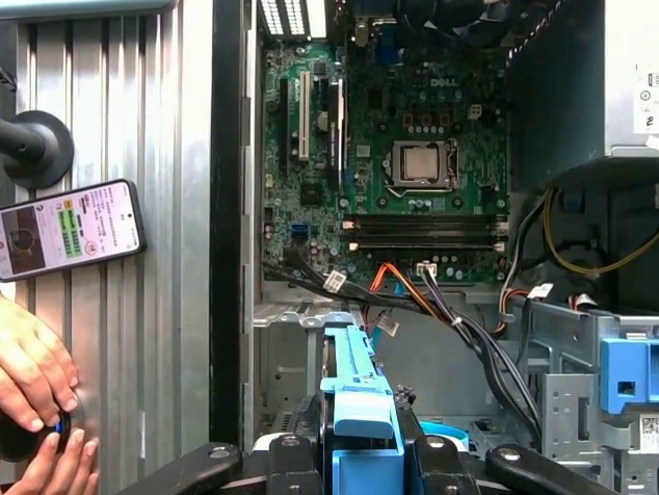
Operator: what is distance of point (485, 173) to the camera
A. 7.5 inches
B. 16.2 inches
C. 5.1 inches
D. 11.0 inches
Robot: B. 16.2 inches
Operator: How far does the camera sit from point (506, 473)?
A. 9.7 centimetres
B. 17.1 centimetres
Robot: A. 9.7 centimetres
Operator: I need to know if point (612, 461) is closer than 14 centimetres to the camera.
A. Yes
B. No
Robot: B. No
